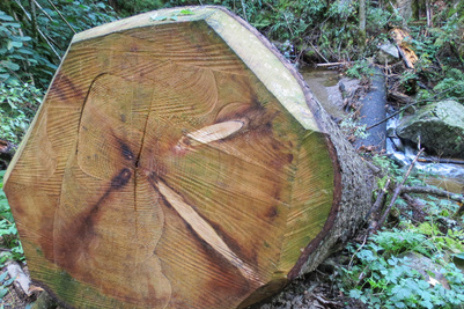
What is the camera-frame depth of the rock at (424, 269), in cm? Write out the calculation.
Opposite edges: (404, 252), (449, 288)
Physical size across the line of sight ≈ 36.1 cm
Size in the image = √((449 - 404)² + (288 - 252)²) = 58 px
Focal length ≈ 330 px
Depth = focal length · physical size / size in the image = 330 · 36.1 / 58 = 205.4 cm
